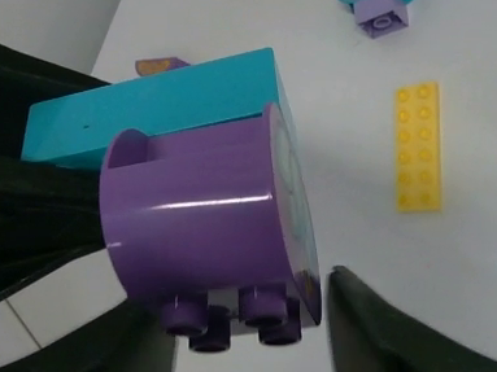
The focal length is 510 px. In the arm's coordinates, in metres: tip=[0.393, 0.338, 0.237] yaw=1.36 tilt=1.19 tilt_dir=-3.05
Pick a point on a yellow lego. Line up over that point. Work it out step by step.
Yellow lego: pixel (418, 195)
Going straight down, the gripper lands at: (475, 302)
Gap right in the picture ≈ -0.030 m
Gap up in the picture ≈ 0.077 m
Picture right, in the arm's axes = (cos(yaw), sin(yaw)) = (cos(1.36), sin(1.36)) = (0.209, 0.978)
Picture up, in the arm's axes = (-sin(yaw), cos(yaw)) = (-0.978, 0.209)
Move = gap right × picture right + gap up × picture up = -0.030 × (0.209, 0.978) + 0.077 × (-0.978, 0.209) = (-0.082, -0.013) m
New position = tip + move = (0.393, 0.338) + (-0.082, -0.013) = (0.311, 0.325) m
Length of the move = √((-0.082)² + (-0.013)²) = 0.083 m
Lined up to begin with (within 0.02 m)? 0.083 ≥ 0.02, so no
